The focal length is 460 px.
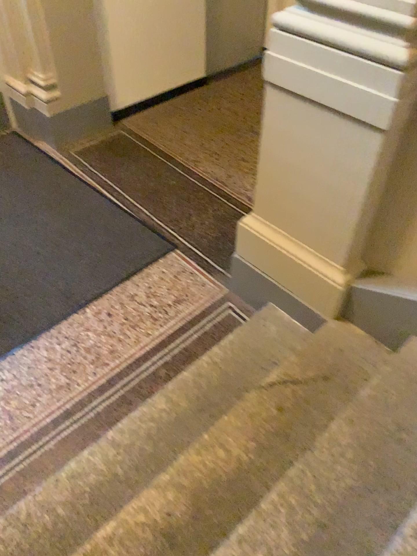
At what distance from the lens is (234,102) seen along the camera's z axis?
4270 millimetres

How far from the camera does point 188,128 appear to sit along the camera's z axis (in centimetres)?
390

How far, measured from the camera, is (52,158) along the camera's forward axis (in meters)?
3.55

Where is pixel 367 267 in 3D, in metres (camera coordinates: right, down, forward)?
(0.68, -0.02, 1.97)

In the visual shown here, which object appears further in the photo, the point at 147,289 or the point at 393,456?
the point at 147,289

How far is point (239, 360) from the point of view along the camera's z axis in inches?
83.1

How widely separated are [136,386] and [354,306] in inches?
41.4

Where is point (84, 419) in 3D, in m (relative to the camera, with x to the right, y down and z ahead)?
(-0.54, 0.65, 2.04)

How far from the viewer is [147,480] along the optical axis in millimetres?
1707

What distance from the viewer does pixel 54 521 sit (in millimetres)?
1603

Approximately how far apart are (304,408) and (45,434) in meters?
1.10

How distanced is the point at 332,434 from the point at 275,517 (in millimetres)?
332

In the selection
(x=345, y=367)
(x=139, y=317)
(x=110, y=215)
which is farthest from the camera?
(x=110, y=215)

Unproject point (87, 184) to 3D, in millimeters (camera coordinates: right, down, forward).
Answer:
(-863, -626, 3299)

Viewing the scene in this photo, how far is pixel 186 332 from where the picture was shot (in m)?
2.39

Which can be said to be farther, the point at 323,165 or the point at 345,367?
the point at 345,367

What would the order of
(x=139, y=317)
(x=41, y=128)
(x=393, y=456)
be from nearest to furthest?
(x=393, y=456), (x=139, y=317), (x=41, y=128)

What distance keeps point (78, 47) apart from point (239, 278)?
2.18m

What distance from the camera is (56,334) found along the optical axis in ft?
7.77

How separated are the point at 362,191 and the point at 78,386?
151cm

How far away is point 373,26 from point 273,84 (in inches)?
16.0

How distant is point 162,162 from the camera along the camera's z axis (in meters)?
3.53

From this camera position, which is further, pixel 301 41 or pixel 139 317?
pixel 139 317
